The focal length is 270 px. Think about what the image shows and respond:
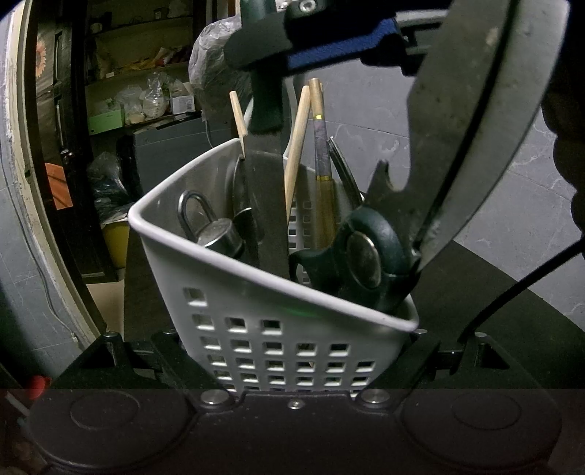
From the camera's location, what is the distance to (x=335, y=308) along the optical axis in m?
0.07

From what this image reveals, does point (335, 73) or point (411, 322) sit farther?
point (335, 73)

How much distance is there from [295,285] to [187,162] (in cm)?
111.5

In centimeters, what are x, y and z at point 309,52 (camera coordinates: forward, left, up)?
(8.0, -0.4, 7.2)

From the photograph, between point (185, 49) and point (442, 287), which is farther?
point (185, 49)

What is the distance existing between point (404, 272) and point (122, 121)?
199.1cm

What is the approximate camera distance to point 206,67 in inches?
18.76

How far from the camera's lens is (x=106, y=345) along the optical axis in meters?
0.08

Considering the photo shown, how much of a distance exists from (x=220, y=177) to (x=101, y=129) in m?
1.90

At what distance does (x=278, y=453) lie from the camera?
41mm

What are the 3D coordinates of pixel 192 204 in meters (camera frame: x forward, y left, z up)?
(0.096, 0.039, 0.018)

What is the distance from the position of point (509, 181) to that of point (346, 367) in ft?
1.22

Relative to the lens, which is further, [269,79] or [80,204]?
[80,204]

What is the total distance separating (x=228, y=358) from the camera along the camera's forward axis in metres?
0.08

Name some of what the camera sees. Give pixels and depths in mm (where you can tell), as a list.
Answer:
- padlock (210, 228): 86 mm
- white perforated utensil basket (293, 329): 74 mm
- knife (265, 183)

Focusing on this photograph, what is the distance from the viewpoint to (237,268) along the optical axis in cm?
6.1

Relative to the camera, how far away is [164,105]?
5.080 feet

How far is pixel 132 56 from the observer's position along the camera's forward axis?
1.25m
